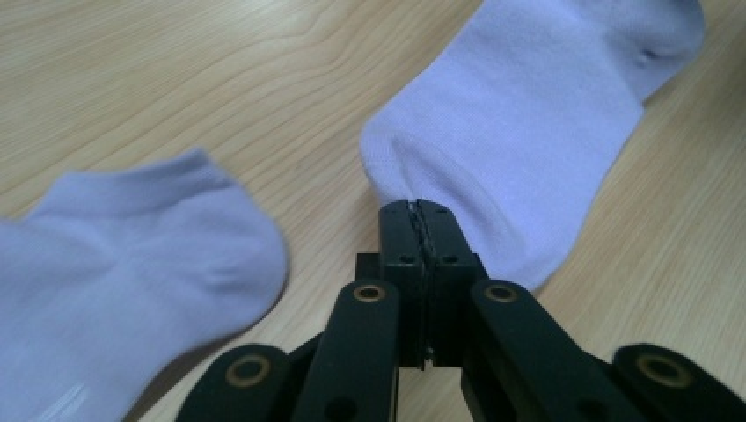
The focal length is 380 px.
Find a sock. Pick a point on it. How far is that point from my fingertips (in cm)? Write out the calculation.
Where the fingertips would meet: at (407, 233), depth ≈ 11.2 cm
Sock: at (143, 259), depth ≈ 13.3 cm
Ahead = object depth - fingertip depth = 13.3 - 11.2 = 2.1 cm
Right of the fingertips ≈ -9.1 cm
Down from the fingertips ≈ 1.1 cm
Straight-line distance = √(ahead² + right² + down²) = √(2.1² + (-9.1)² + 1.1²) = 9.4 cm
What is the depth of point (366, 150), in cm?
11.4
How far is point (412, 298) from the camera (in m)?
0.077
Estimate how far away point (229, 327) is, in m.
0.126
